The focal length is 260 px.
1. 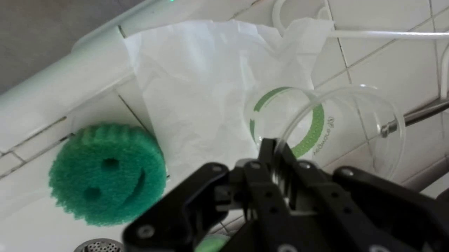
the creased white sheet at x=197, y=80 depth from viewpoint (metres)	0.255
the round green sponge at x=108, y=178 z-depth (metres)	0.233
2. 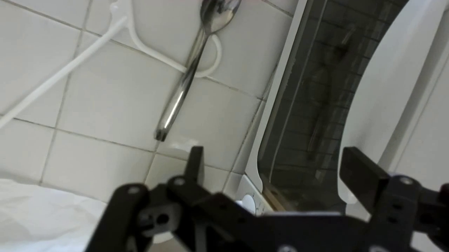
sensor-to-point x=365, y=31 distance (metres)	0.296
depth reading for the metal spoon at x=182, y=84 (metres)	0.306
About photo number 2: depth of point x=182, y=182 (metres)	0.115
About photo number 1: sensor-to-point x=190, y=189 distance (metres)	0.107
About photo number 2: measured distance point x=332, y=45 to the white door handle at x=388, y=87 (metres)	0.152
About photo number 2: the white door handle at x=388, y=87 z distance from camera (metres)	0.148
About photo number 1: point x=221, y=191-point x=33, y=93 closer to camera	point x=221, y=191
